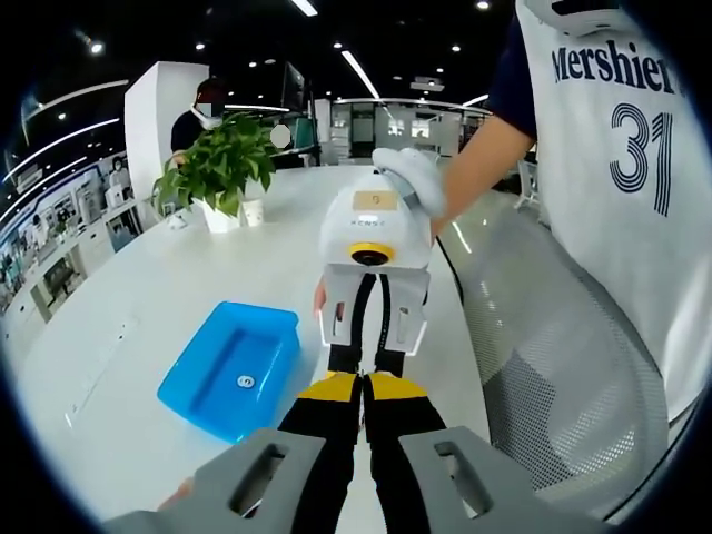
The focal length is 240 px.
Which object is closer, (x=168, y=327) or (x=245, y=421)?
(x=245, y=421)

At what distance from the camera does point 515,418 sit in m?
0.180

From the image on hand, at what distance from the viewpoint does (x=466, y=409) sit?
202mm

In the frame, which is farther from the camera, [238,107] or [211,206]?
[238,107]

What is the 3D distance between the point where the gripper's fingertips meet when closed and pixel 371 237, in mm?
77

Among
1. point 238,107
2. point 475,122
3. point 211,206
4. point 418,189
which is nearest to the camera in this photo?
point 418,189

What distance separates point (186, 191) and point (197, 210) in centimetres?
48.8

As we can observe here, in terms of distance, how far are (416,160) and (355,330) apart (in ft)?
0.430

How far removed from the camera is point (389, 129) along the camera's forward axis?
194.19 inches

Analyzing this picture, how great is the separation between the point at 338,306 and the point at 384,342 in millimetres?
45

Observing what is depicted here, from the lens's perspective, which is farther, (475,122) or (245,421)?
(475,122)

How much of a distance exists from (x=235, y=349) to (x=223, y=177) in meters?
0.458

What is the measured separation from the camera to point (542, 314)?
0.225 metres

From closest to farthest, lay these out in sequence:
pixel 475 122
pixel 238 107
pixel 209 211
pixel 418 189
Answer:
pixel 418 189 < pixel 209 211 < pixel 238 107 < pixel 475 122

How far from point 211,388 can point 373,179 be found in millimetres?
286

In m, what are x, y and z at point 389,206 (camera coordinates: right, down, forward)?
(0.017, -0.036, 0.128)

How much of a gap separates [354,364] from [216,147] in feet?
2.055

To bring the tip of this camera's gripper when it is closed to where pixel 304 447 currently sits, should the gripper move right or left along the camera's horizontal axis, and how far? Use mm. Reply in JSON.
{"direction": "left", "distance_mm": 18}

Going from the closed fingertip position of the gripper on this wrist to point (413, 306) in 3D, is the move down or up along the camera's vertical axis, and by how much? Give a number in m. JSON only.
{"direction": "up", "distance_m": 0.030}

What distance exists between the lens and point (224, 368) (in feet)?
0.808

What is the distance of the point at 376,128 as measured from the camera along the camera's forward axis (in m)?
4.962

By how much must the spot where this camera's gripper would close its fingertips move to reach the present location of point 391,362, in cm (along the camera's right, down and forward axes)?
(2.0, 1.1, 5.0)

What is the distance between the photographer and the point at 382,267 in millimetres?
176

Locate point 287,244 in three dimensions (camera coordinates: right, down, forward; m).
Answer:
(-0.171, -0.060, 0.543)

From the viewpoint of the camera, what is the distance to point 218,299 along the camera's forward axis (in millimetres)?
364

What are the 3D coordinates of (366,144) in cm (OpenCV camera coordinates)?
(18.2, -307.5, 518.8)

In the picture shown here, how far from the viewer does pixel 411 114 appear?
464.2 centimetres
